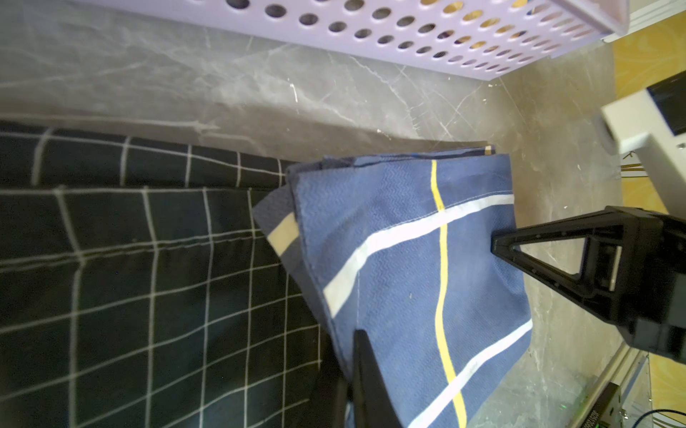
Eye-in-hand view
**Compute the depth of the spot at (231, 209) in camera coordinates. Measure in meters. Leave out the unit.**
0.094

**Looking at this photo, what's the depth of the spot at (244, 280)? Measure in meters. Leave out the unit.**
0.101

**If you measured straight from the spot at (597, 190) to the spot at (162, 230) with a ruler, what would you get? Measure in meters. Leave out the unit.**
0.511

